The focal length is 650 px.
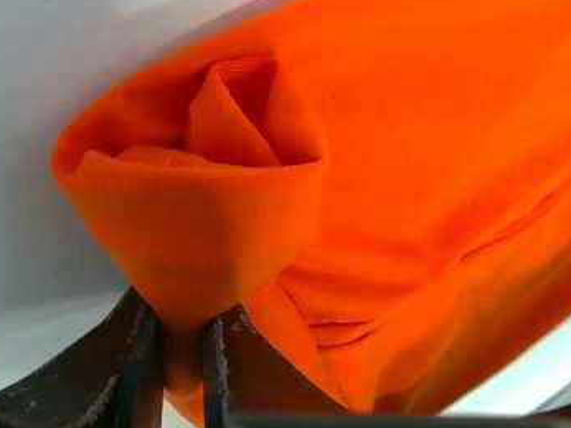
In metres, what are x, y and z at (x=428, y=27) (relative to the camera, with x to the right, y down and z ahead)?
(0.030, -0.040, 0.142)

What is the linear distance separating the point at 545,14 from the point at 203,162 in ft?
0.31

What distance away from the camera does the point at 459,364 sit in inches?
9.87

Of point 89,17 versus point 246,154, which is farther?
point 246,154

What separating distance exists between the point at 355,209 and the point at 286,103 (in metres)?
0.04

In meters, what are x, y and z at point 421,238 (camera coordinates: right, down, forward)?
(0.037, 0.007, 0.182)

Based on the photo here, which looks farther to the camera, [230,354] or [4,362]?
[4,362]

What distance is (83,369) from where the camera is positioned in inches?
3.38

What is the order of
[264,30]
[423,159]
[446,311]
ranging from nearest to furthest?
1. [264,30]
2. [423,159]
3. [446,311]

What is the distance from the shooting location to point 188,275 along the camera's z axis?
0.12 m

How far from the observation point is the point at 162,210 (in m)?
0.11

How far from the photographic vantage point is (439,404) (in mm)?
260

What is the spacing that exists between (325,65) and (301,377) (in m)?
0.07

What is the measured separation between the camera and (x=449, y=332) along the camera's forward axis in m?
0.22

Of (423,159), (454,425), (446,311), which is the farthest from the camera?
(446,311)

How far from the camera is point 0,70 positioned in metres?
0.10

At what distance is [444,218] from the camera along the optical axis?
0.18 metres

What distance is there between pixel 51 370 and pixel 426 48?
0.10 metres

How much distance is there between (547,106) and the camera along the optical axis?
0.18m

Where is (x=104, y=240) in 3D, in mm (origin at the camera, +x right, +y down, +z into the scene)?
(-33, 5, 117)

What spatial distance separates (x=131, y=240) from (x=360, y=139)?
6.0cm

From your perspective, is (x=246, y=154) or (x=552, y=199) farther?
(x=552, y=199)

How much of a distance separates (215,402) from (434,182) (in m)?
0.11
